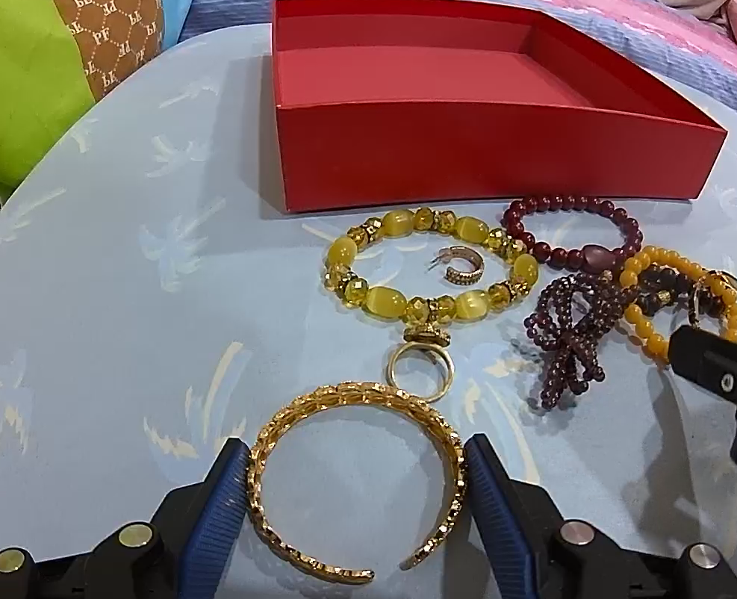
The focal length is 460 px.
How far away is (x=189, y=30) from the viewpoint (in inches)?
18.16

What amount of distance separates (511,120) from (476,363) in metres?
0.099

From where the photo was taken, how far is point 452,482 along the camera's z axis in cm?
11.9

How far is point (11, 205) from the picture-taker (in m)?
0.197

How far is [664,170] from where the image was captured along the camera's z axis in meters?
0.201

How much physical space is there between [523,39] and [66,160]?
385mm

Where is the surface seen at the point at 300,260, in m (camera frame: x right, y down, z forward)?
(-0.026, -0.015, 0.174)

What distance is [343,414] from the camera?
13.2 centimetres

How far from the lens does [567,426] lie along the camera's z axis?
131 mm

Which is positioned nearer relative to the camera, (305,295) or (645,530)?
(645,530)

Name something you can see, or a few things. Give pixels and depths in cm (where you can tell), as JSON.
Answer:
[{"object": "open gold cuff bangle", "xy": [350, 396]}, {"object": "light blue table", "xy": [69, 326], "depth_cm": 14.7}, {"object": "gold ring", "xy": [419, 370]}, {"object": "empty red box", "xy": [471, 139], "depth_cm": 17.6}, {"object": "purple bead strand", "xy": [568, 340]}, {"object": "yellow bead bracelet", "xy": [426, 269]}]

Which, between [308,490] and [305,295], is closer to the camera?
[308,490]

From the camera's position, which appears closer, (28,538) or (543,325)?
(28,538)

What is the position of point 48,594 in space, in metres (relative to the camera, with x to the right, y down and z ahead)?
(-0.055, 0.051, 0.053)

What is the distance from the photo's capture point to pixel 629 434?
0.129 m

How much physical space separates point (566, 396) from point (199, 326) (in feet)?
0.413

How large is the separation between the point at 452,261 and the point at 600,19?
50.6cm

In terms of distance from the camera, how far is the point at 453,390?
13.9 cm
